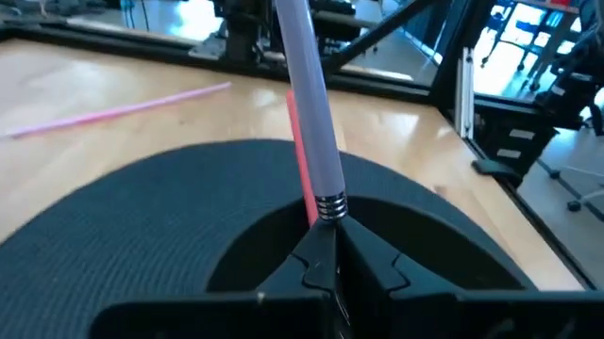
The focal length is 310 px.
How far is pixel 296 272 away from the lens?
0.215 ft

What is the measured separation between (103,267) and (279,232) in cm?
13.1

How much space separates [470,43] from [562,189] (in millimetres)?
2157

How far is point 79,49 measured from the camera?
50.3cm

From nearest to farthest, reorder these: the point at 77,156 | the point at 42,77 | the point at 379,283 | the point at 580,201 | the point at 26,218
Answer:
1. the point at 379,283
2. the point at 26,218
3. the point at 77,156
4. the point at 42,77
5. the point at 580,201

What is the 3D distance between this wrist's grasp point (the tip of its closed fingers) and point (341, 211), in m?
0.011

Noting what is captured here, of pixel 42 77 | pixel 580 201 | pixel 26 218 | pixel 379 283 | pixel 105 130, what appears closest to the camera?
pixel 379 283

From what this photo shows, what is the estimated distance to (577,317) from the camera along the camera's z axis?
0.036m

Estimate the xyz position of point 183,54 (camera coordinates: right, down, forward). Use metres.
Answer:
(-0.204, -0.200, 0.512)

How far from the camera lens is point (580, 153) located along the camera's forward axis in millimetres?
2454

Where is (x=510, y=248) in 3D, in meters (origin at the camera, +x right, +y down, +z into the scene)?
(0.190, 0.070, 0.280)

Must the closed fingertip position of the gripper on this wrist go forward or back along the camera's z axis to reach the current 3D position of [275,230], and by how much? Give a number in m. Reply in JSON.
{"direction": "forward", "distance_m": 0.049}

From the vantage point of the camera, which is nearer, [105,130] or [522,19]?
[105,130]

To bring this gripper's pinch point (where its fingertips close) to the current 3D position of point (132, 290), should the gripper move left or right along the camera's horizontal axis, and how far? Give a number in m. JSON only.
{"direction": "left", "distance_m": 0.119}

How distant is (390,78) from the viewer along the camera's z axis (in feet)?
1.923

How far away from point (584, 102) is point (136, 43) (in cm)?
80.4

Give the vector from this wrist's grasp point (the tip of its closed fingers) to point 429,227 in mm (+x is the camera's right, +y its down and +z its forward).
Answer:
(60, 12, 61)

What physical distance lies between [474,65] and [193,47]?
0.476m

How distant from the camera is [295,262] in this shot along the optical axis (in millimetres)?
71

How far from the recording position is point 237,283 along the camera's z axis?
13.8 cm

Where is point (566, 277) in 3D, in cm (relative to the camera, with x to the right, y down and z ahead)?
(22.7, 9.1, 26.1)

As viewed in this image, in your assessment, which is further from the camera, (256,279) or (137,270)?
(137,270)

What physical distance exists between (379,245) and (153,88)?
17.49 inches

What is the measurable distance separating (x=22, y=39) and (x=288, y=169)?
528 millimetres

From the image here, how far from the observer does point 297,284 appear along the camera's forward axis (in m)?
0.061

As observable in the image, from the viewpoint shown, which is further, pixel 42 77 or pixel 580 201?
pixel 580 201

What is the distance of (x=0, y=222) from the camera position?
21.8cm
